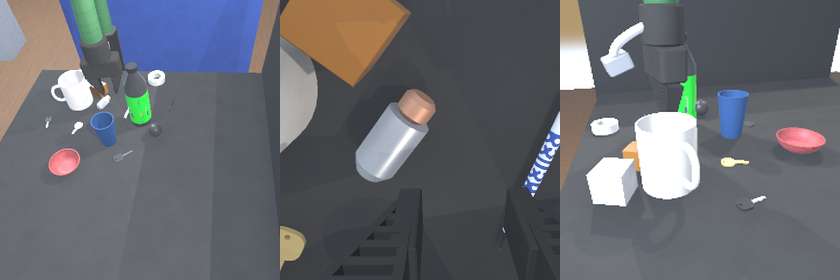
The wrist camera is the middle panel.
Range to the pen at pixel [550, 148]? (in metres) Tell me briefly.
Looks like 0.167 meters.
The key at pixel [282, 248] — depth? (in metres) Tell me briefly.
Maybe 0.210 meters.
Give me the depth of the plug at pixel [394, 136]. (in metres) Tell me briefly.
Somewhere near 0.148 meters.
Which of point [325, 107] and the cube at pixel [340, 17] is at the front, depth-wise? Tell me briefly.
The cube at pixel [340, 17], it seems.
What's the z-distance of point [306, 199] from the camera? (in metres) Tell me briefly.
0.196 meters.
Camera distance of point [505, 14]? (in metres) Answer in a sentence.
Its depth is about 0.144 meters.
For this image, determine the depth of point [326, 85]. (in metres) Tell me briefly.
0.164 meters or so.
